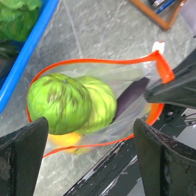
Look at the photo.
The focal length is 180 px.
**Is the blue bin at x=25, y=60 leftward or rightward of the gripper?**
Left.

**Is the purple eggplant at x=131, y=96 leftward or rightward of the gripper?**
Right.

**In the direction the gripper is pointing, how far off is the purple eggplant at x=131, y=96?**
5.9 cm.

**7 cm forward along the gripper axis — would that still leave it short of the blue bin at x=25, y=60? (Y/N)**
Y

